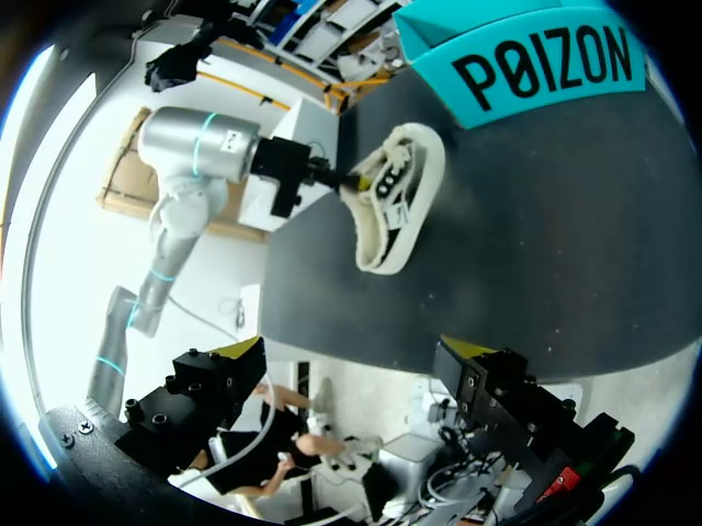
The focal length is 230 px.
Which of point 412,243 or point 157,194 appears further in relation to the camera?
point 157,194

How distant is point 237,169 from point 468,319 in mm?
361

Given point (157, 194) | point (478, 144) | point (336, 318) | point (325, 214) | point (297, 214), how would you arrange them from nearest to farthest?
1. point (478, 144)
2. point (336, 318)
3. point (325, 214)
4. point (297, 214)
5. point (157, 194)

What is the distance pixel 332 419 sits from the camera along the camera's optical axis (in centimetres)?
144.1

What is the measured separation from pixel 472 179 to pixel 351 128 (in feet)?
1.332

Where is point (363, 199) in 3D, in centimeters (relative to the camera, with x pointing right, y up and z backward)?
(1.7, 9.0, -34.2)

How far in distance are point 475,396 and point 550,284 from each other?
0.215m

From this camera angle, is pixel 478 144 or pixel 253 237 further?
pixel 253 237

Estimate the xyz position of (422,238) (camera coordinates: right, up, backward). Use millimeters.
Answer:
(106, 32, -338)

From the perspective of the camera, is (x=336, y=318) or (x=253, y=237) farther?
(x=253, y=237)

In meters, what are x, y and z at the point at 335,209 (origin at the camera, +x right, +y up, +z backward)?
(-0.040, 0.116, -0.534)

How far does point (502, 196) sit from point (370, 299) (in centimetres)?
26.6

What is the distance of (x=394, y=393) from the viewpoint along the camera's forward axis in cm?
112.3

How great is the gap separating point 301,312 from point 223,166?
397mm

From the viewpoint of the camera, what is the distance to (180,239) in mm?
291

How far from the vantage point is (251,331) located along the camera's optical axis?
121.2 cm

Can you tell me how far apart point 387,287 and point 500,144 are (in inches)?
11.33

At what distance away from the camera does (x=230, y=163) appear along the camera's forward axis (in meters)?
0.264

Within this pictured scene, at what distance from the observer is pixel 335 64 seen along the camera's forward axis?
190.2 cm

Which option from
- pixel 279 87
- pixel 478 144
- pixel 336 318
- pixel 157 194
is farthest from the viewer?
pixel 279 87

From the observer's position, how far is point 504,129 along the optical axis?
0.249 metres

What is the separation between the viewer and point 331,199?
55.3cm

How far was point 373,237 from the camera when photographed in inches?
13.61
